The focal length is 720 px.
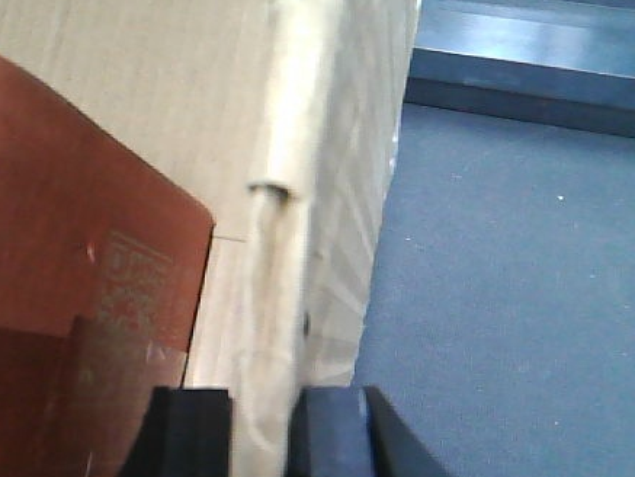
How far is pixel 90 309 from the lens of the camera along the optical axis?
0.176 metres

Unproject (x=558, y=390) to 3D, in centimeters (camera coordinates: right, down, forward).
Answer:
(18.9, 12.0, 58.4)

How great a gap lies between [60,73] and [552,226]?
503mm

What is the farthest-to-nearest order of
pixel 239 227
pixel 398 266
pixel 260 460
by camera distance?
pixel 398 266
pixel 239 227
pixel 260 460

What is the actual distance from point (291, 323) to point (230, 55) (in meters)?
0.223

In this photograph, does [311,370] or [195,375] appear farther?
[195,375]

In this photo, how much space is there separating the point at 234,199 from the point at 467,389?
1.203 feet

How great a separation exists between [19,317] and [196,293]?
0.128 m

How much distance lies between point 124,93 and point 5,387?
0.578 feet

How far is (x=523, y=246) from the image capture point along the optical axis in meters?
0.664

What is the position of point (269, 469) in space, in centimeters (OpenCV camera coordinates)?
(-0.6, 2.8, 8.8)

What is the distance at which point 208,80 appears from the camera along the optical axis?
0.959 ft

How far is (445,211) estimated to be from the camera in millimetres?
666

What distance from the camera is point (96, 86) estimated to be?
29.4 cm

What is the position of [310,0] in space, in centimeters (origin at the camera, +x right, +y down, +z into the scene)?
(-0.1, -3.0, 9.1)

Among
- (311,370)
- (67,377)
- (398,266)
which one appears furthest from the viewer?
(398,266)

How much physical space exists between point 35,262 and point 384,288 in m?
0.476

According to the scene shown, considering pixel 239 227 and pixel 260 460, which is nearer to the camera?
pixel 260 460

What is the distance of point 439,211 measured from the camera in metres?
0.663

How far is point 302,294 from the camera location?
0.092 metres

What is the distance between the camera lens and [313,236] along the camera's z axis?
0.313 ft

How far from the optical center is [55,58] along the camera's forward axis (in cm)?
29.8

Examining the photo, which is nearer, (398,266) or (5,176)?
(5,176)
